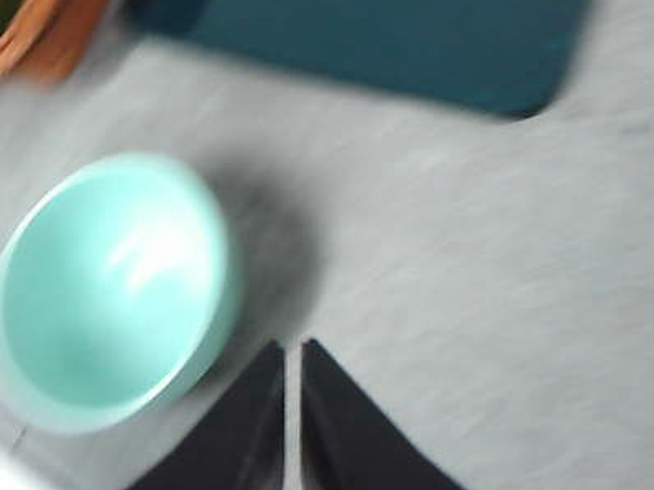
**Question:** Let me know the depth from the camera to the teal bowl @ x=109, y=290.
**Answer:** Approximately 378 millimetres

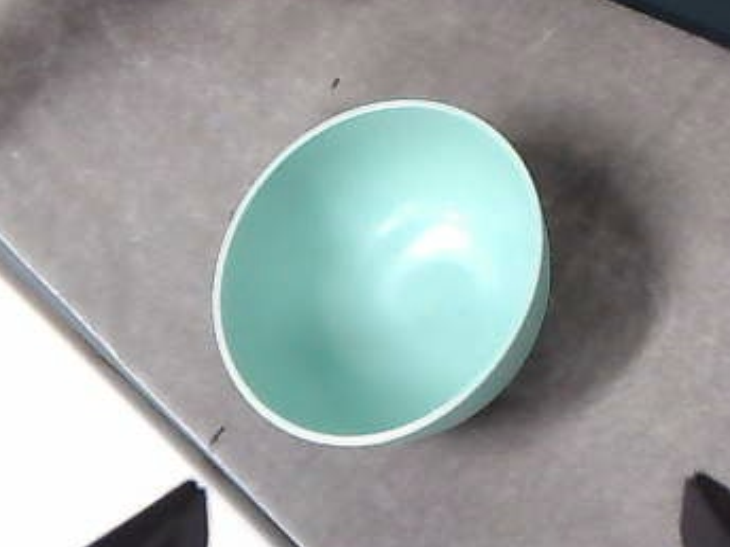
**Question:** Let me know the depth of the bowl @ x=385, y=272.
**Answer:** Approximately 366 millimetres

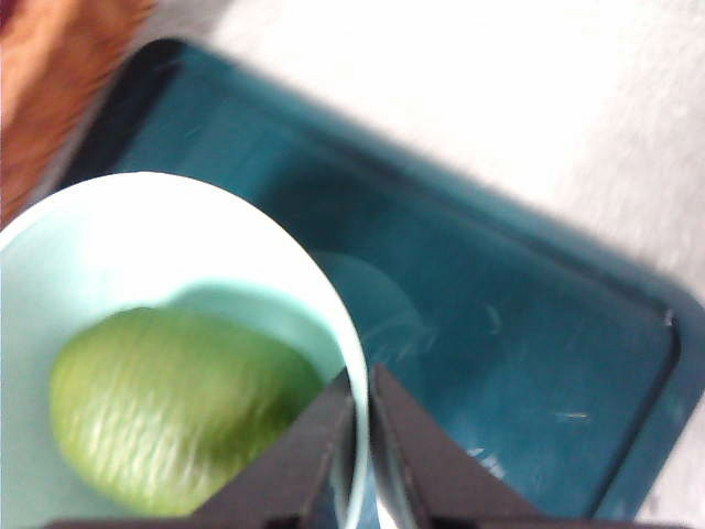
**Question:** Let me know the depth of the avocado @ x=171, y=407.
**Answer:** Approximately 125 millimetres

